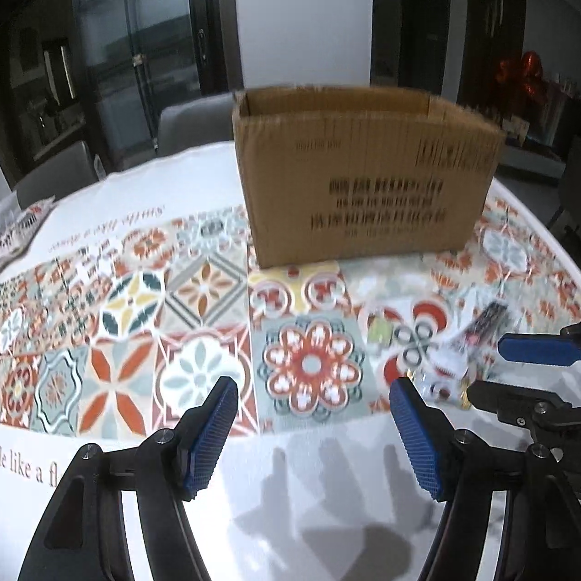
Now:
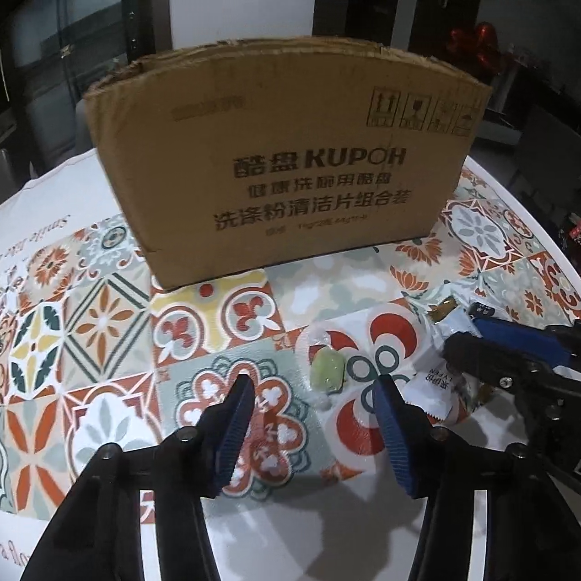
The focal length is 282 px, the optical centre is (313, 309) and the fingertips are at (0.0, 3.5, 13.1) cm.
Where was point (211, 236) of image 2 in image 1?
[306, 232]
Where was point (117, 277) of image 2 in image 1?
[218, 257]
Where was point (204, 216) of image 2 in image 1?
[304, 217]
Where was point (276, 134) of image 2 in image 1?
[358, 166]
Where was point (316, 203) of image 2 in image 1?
[380, 216]
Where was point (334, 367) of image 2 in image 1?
[385, 331]
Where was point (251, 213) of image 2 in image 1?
[336, 219]
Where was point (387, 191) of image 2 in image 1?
[429, 212]
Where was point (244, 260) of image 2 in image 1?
[325, 252]
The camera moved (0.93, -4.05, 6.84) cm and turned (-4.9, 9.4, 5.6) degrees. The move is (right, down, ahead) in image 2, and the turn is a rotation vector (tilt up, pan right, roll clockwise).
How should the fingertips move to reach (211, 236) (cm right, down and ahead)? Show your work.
Match in image 1: (306, 232)
Lens distortion: too large to triangulate
Estimated depth ≈ 16.0 cm
Right of the camera ≈ -6.3 cm
Down from the camera ≈ -4.5 cm
From the fingertips = (right, down, depth) − fingertips = (-6.3, -4.5, 16.0) − (0.0, 3.5, 13.1) = (-6.3, -8.0, 2.9) cm
Would closing now pinch that exact spot? no
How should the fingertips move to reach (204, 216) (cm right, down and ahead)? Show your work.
Match in image 1: (304, 217)
Lens distortion: too large to triangulate
Estimated depth ≈ 14.5 cm
Right of the camera ≈ -6.2 cm
Down from the camera ≈ -5.3 cm
From the fingertips = (right, down, depth) − fingertips = (-6.2, -5.3, 14.5) − (0.0, 3.5, 13.1) = (-6.2, -8.8, 1.4) cm
Would closing now pinch that exact spot? no
